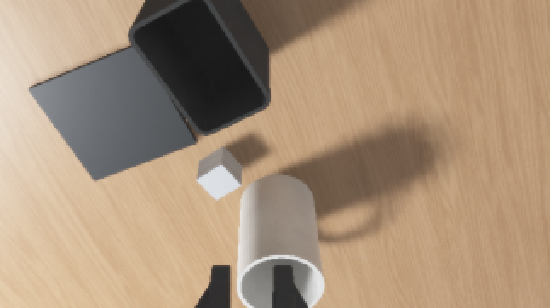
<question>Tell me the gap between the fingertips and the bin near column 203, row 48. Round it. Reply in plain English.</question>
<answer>Straight-line range from the fingertips to the bin near column 203, row 48: 30 cm.</answer>
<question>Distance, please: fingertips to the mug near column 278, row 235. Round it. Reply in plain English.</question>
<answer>Distance from the fingertips to the mug near column 278, row 235: 29 cm.</answer>
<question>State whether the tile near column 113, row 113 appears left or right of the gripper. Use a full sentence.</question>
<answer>Measured against the claw, the tile near column 113, row 113 lies left.</answer>
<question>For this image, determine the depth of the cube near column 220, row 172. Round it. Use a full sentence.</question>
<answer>From the lens, the cube near column 220, row 172 is about 46 cm away.</answer>
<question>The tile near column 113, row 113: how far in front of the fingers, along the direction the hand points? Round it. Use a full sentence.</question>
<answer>Depth-wise, along the approach, the tile near column 113, row 113 lies in front of the fingers by 30 cm.</answer>
